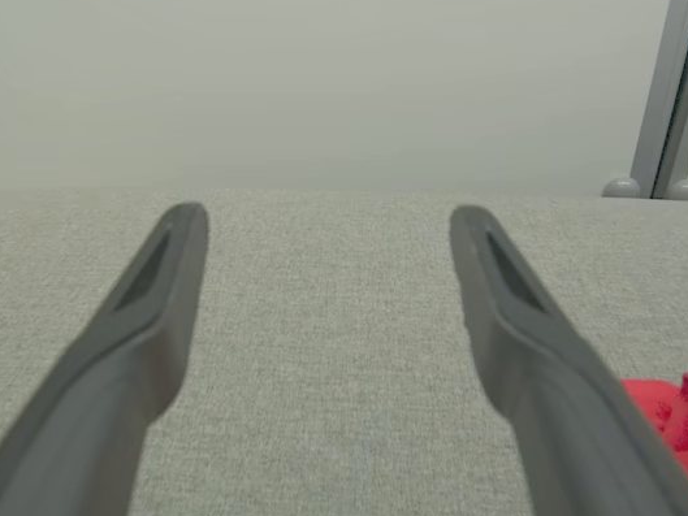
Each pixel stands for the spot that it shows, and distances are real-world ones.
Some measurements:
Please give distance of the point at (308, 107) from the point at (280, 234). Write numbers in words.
Thirty-six centimetres.

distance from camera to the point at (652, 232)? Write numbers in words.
Thirty-nine centimetres.

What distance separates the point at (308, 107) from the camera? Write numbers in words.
Seventy-two centimetres.

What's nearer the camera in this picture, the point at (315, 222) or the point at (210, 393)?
The point at (210, 393).

